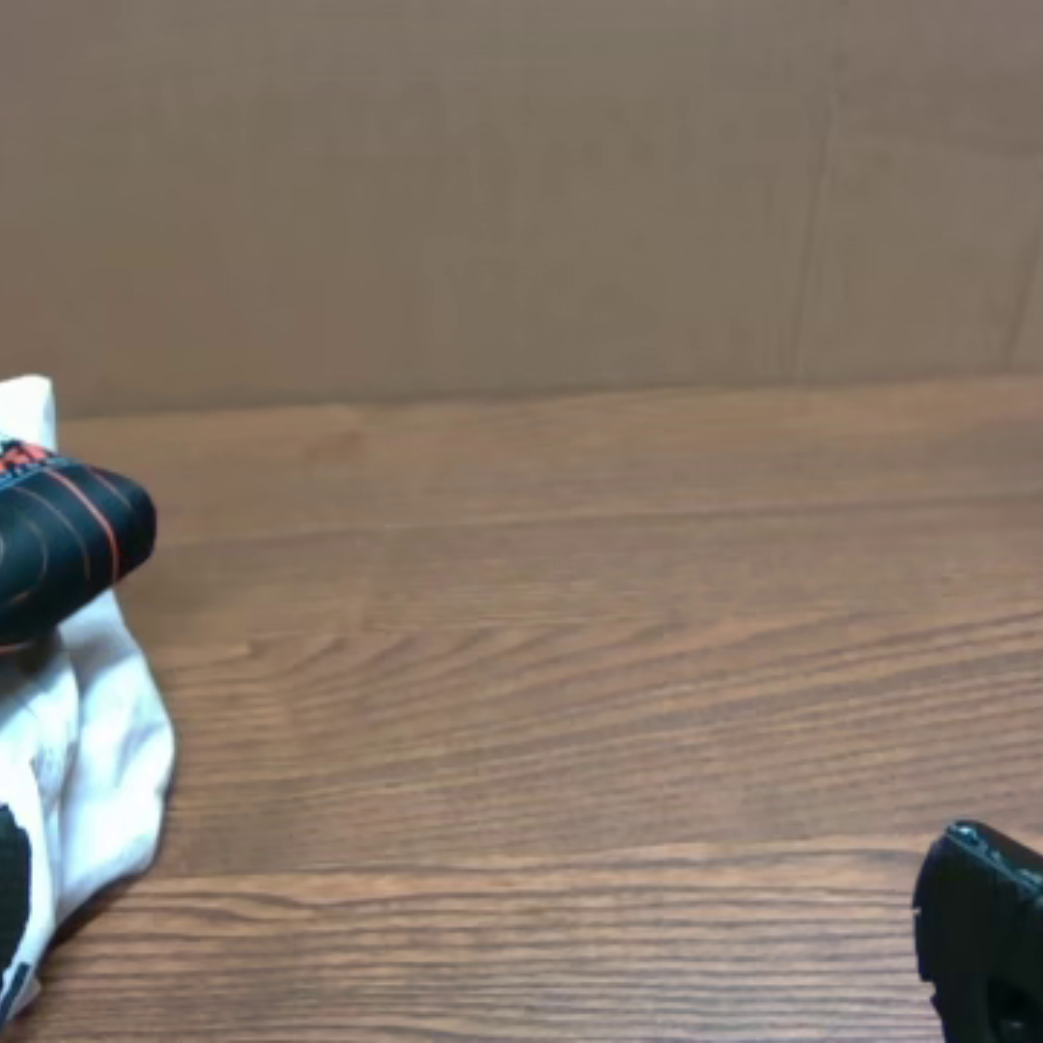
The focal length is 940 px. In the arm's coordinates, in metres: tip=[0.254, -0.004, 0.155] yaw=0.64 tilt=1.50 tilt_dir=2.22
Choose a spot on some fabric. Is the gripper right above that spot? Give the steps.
Fabric: pixel (62, 699)
Where the gripper would land: below the picture
Error right in the picture ≈ -0.141 m
Error up in the picture ≈ 0.170 m
Picture right, in the arm's axes = (cos(yaw), sin(yaw)) = (cos(0.64), sin(0.64)) = (0.802, 0.597)
Picture up, in the arm's axes = (-sin(yaw), cos(yaw)) = (-0.597, 0.802)
Move = error right · picture right + error up · picture up = -0.141 · (0.802, 0.597) + 0.170 · (-0.597, 0.802) = (-0.215, 0.052) m
Target = tip + move = (0.254, -0.004) + (-0.215, 0.052) = (0.039, 0.048) m
Length of the move = √((-0.215)² + 0.052²) = 0.221 m
Lined up (within 0.02 m)? 0.221 ≥ 0.02, so no
